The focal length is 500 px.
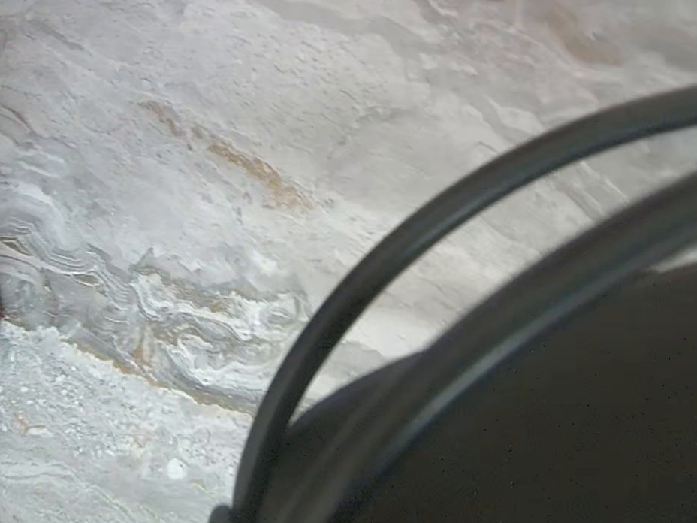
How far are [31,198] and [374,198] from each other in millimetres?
210

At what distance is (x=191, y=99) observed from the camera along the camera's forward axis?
0.298 meters

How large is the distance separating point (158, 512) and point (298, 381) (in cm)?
22.4

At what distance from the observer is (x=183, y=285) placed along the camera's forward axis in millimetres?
279

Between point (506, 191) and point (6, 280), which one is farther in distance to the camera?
point (6, 280)

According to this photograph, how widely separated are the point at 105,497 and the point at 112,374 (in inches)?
2.37

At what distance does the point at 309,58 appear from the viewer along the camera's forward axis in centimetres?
30.6

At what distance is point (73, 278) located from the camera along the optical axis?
0.904ft

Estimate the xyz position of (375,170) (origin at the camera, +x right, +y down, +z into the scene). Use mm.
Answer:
(12, -48, 296)

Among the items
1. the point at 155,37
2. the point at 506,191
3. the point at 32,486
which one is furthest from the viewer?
the point at 155,37

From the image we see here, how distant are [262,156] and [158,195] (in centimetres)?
6.6

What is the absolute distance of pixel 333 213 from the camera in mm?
290

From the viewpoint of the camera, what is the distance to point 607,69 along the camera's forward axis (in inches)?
12.30

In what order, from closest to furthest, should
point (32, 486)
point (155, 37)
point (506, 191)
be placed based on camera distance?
point (506, 191) < point (32, 486) < point (155, 37)

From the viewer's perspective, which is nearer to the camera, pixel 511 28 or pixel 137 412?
pixel 137 412

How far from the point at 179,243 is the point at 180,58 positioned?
0.368ft

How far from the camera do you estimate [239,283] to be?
281mm

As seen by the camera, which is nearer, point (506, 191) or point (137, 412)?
point (506, 191)

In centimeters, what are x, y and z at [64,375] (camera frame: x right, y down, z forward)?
(-16.4, 6.2, 26.6)

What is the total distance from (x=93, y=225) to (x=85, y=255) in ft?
0.056

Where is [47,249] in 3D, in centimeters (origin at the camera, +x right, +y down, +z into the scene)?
(-18.3, -0.7, 27.7)

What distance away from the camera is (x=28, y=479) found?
256mm

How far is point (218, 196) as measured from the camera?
0.946 feet
